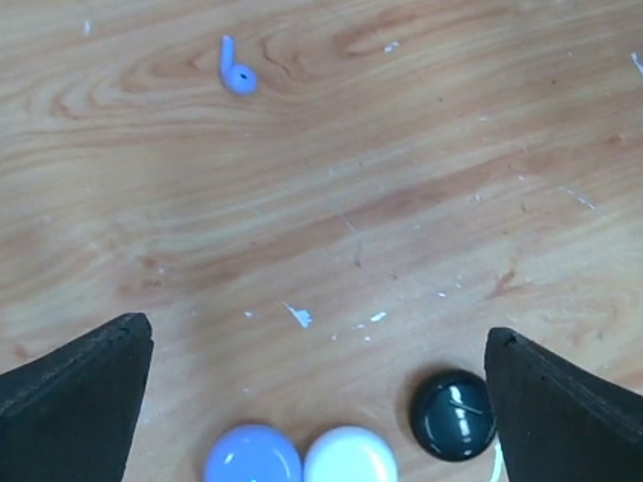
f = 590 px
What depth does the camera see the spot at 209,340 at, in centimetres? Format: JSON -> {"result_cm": 31.0}
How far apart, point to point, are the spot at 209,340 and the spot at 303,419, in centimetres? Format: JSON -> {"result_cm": 6.5}
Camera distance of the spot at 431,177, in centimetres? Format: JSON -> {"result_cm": 33.5}
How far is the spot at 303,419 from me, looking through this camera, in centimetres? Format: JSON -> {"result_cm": 31.3}
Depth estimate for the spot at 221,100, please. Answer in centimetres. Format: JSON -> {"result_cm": 32.2}
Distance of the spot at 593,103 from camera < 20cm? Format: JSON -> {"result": false}
